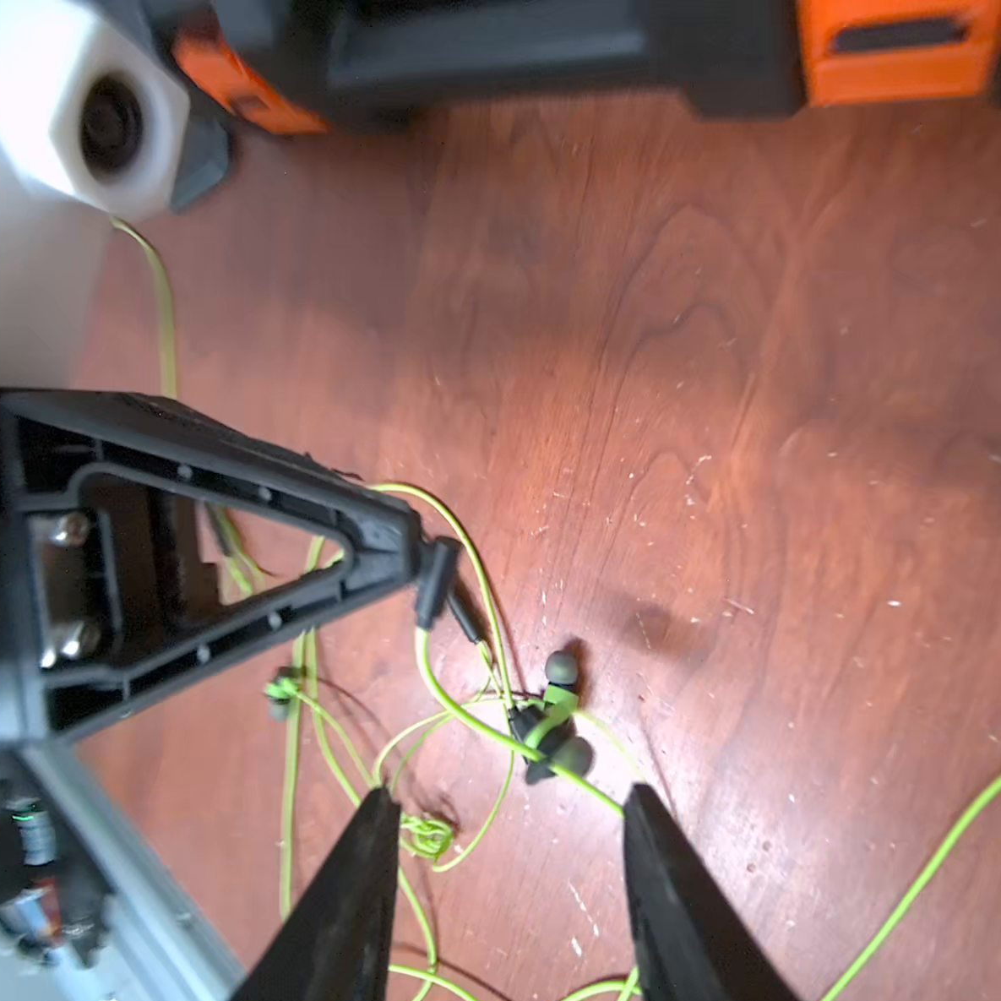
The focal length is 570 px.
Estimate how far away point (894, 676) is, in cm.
15.6
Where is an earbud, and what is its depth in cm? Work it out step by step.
Location: (538, 720)
Edge pixels: (509, 724), (573, 713)
Size in the image = √((573 − 509)² + (724 − 713)²) = 65 px
True size ≈ 2.5 cm
Distance = focal length × true size ÷ size in the image = 570 × 2.5 ÷ 65 = 21.9 cm
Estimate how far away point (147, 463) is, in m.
0.128
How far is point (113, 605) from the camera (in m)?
0.128
